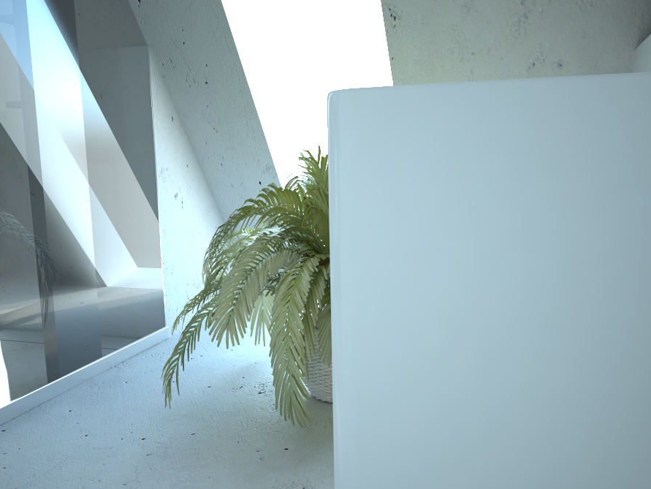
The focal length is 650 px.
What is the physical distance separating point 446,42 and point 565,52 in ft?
1.51

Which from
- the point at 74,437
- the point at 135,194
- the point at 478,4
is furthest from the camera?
the point at 135,194

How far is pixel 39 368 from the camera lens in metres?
2.33

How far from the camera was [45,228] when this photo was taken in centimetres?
234

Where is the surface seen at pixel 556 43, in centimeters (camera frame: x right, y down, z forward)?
(88, -77, 249)

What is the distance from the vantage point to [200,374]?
2604 mm

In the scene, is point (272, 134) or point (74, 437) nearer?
point (74, 437)

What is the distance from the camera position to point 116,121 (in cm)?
272

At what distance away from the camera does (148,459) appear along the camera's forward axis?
6.19 ft

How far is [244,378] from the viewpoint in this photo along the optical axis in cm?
255

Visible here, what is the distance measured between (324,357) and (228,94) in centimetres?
152

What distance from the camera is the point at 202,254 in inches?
136

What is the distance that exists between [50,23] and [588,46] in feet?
6.54

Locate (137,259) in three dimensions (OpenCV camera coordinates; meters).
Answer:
(-0.83, 0.07, 2.89)

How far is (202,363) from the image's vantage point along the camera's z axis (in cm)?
274

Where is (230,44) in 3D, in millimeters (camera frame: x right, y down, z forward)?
(-413, -870, 2831)

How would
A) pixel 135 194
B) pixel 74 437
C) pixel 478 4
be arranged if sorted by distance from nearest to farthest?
pixel 74 437 < pixel 478 4 < pixel 135 194

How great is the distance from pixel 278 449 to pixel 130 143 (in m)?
1.54

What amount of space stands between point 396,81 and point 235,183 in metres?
1.09

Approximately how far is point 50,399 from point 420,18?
201 cm

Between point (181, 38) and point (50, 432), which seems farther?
point (181, 38)

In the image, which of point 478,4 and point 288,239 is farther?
point 478,4

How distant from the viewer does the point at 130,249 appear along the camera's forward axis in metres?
2.83
